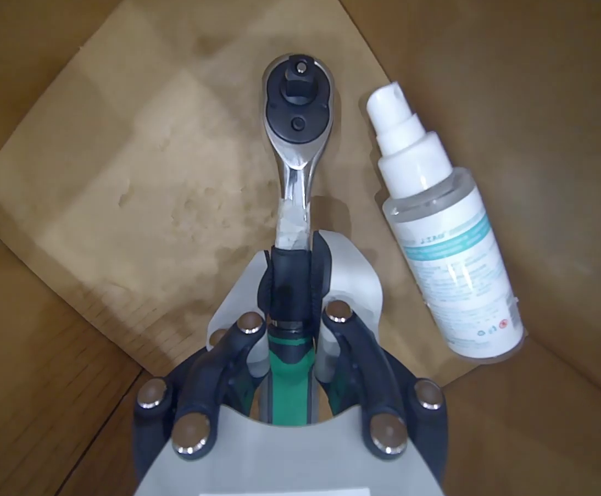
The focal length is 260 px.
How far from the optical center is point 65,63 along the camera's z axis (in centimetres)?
11.2

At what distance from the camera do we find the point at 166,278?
0.152 metres

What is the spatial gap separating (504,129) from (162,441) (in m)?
0.127

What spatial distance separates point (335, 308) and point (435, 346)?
0.423ft

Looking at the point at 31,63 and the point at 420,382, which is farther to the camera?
the point at 31,63

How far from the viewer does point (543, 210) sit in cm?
8.6

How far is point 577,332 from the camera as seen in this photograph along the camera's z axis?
0.114 m

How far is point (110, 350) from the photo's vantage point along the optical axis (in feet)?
0.534

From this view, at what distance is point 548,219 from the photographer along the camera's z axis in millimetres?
86

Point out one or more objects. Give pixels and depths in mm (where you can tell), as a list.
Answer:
- clear plastic spray bottle (445,223)
- ratchet (297,113): 97 mm
- white-and-teal label (462,279): 113 mm

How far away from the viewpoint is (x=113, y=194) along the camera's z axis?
135mm

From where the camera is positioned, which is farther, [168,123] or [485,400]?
[485,400]

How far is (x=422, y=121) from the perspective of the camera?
12.0 centimetres

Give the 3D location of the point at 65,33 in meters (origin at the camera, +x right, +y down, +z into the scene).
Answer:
(-0.099, -0.089, 0.098)

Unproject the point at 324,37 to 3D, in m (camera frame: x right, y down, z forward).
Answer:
(0.010, -0.097, 0.115)

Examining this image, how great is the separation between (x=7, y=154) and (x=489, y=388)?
0.314 meters

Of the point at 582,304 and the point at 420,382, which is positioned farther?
the point at 582,304

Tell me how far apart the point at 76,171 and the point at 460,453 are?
0.876 feet
